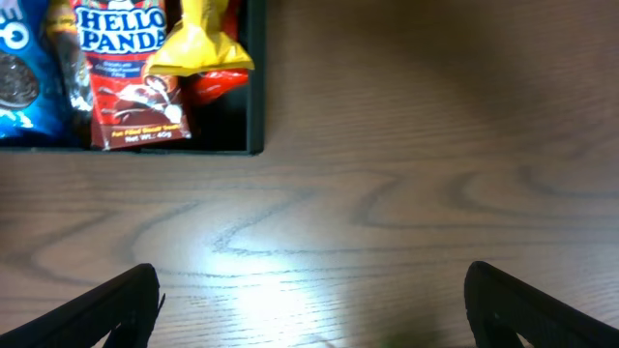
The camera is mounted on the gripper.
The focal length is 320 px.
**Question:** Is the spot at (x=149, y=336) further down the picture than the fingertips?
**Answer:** Yes.

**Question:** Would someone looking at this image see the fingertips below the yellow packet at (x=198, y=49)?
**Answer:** Yes.

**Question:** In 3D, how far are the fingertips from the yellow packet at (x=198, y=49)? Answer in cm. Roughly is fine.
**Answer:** 16 cm.

